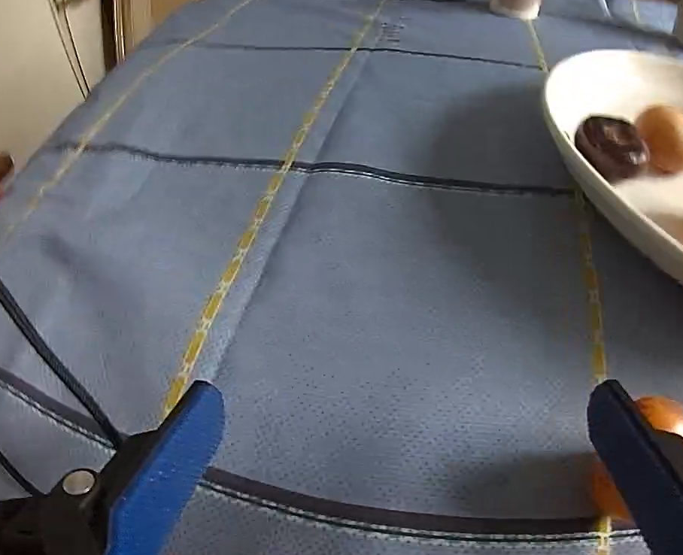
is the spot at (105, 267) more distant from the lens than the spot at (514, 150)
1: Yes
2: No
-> 2
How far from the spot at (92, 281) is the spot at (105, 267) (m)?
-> 0.010m
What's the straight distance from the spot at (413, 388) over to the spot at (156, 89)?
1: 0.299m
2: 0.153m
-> 1
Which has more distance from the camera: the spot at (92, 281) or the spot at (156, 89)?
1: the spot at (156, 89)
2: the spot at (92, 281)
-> 1
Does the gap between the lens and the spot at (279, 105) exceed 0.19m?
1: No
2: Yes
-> 2
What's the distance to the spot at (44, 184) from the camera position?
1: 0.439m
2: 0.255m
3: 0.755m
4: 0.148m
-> 2
